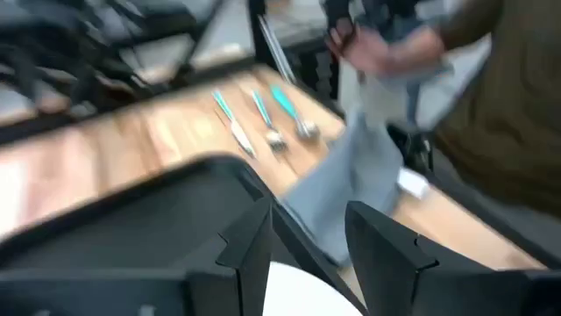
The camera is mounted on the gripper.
<question>From the camera, how far is the grey napkin at (355, 175)?
[A] 0.404m
[B] 0.267m
[C] 0.117m
[D] 0.176m</question>
<answer>A</answer>
<question>Quick one: is the grey napkin at (355, 175) leftward of the tool tip?
[A] Yes
[B] No</question>
<answer>B</answer>
